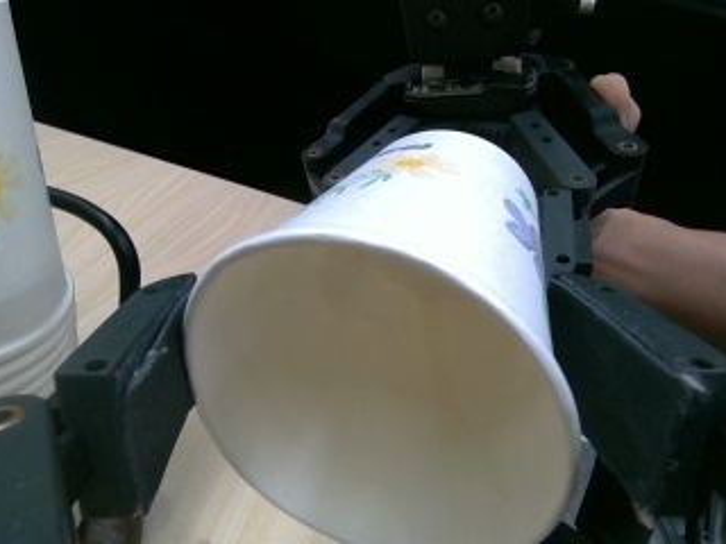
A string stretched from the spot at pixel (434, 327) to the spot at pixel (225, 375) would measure 3.7 centimetres.
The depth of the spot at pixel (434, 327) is 6.6 centimetres.
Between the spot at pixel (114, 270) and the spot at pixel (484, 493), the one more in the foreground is the spot at pixel (484, 493).
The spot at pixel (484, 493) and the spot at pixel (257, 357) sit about 4.2 centimetres from each other.
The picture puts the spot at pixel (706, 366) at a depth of 6.6 centimetres.
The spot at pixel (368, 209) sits 7.1 centimetres from the camera.
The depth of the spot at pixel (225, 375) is 8.1 centimetres.
